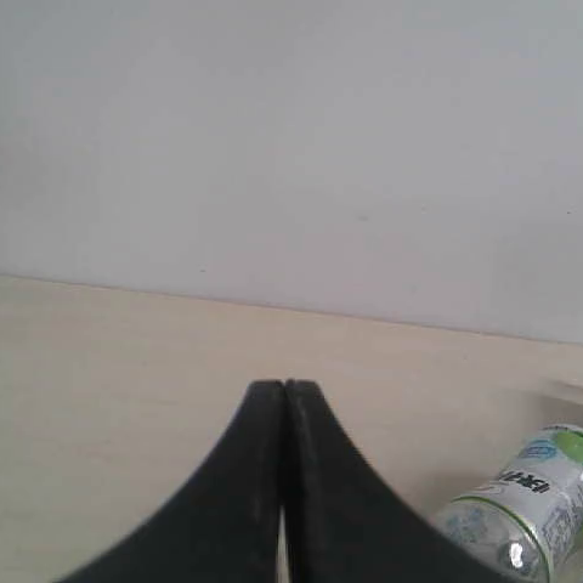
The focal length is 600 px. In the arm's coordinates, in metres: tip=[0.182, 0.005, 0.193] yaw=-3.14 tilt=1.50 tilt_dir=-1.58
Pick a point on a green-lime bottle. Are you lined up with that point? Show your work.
Green-lime bottle: pixel (533, 498)
Going straight down, the gripper lands: below the image
Offset right in the image ≈ 0.178 m
Offset up in the image ≈ 0.181 m
Image right, in the arm's axes = (cos(yaw), sin(yaw)) = (cos(-3.14), sin(-3.14)) = (-1.000, -0.002)
Image up, in the arm's axes = (-sin(yaw), cos(yaw)) = (0.002, -1.000)
Move = offset right × image right + offset up × image up = 0.178 × (-1.000, -0.002) + 0.181 × (0.002, -1.000) = (-0.178, -0.181) m
Target = tip + move = (0.182, 0.005) + (-0.178, -0.181) = (0.004, -0.176) m
Distance to move = √((-0.178)² + (-0.181)²) = 0.254 m
Lined up (within 0.02 m)? 0.254 ≥ 0.02, so no
